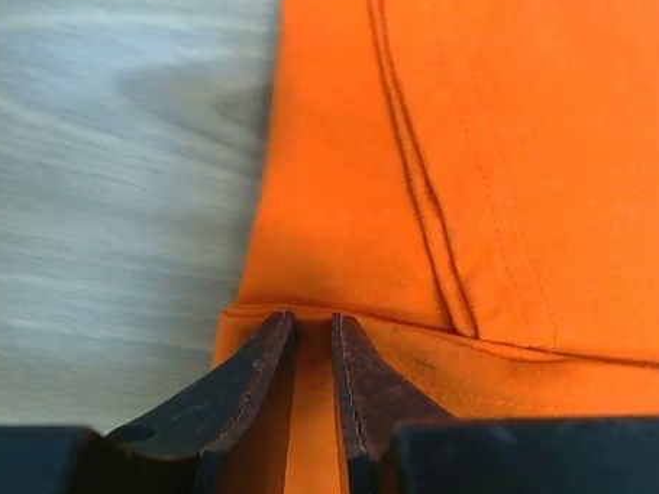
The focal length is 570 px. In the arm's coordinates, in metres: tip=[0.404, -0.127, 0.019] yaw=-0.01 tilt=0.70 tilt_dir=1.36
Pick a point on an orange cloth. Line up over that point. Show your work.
Orange cloth: at (532, 149)
Going straight down, the gripper lands at: (313, 323)
Offset right in the image ≈ 0.061 m
Offset up in the image ≈ 0.045 m
Image right, in the arm's axes = (cos(yaw), sin(yaw)) = (cos(-0.01), sin(-0.01)) = (1.000, -0.010)
Image up, in the arm's axes = (-sin(yaw), cos(yaw)) = (0.010, 1.000)
Move = offset right * image right + offset up * image up = 0.061 * (1.000, -0.010) + 0.045 * (0.010, 1.000) = (0.061, 0.044) m
Target = tip + move = (0.404, -0.127) + (0.061, 0.044) = (0.465, -0.083) m
Length of the move = sqrt(0.061^2 + 0.044^2) = 0.075 m
Lined up already (within 0.02 m)? 0.075 >= 0.02, so no
